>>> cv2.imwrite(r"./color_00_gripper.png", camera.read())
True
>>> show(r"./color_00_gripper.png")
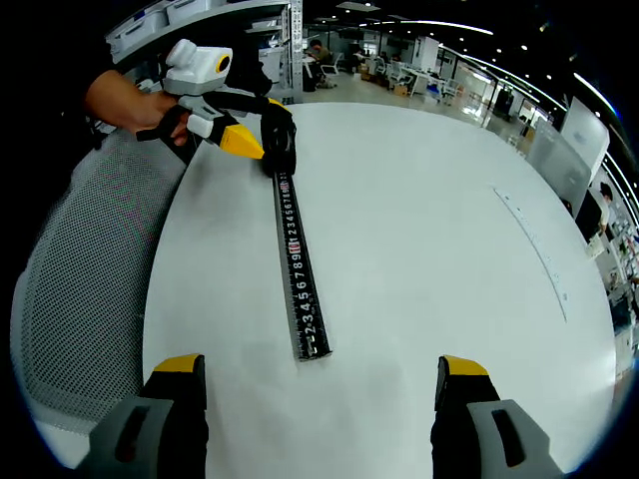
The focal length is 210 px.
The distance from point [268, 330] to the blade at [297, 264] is 0.064 m.
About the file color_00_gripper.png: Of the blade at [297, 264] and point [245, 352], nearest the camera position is point [245, 352].
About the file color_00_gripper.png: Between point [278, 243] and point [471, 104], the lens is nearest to point [278, 243].
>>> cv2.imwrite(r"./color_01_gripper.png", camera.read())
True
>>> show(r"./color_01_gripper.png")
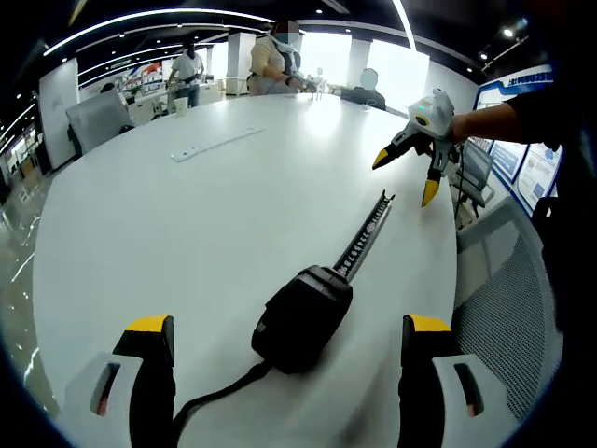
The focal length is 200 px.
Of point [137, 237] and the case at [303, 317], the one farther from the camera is point [137, 237].
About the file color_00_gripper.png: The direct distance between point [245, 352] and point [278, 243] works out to 0.108 m.
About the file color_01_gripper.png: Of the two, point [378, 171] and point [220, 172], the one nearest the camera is point [220, 172].
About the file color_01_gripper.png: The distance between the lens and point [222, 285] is 0.200 m.
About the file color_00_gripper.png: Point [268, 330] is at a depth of 0.163 m.
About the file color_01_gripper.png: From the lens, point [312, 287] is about 0.115 m away.
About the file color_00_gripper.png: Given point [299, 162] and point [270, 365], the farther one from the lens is point [299, 162].
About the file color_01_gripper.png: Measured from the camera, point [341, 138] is 0.598 m away.
